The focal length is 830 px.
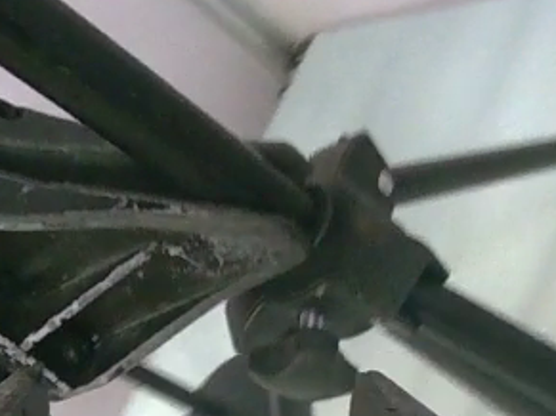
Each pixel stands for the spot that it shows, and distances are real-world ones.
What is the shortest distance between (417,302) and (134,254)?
0.232 ft

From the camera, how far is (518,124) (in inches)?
22.38

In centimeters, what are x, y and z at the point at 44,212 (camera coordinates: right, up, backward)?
(-5.6, -0.1, -19.3)

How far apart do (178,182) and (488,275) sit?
1.163 ft

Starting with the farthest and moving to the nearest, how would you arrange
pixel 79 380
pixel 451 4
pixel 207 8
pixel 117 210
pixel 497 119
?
pixel 207 8
pixel 451 4
pixel 497 119
pixel 79 380
pixel 117 210

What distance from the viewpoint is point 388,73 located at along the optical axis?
2.320ft

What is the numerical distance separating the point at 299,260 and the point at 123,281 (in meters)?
0.045

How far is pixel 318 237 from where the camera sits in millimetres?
208

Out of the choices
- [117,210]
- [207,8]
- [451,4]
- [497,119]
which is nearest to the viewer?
[117,210]

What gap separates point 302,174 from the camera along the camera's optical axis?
0.219m

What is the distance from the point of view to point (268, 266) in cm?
20.7

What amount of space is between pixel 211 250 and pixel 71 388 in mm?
58

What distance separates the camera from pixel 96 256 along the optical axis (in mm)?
205

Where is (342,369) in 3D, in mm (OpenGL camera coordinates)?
(16, -42, -210)

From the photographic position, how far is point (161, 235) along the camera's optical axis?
7.95 inches

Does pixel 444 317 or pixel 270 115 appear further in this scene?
pixel 270 115

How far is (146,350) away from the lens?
0.726 ft

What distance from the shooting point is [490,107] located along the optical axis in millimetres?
595

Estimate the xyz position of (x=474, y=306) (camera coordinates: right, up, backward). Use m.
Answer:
(0.048, -0.025, -0.206)

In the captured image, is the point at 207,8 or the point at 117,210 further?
the point at 207,8

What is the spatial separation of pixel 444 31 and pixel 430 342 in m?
0.511

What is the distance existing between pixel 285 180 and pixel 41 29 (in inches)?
2.75

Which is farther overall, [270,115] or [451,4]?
[270,115]
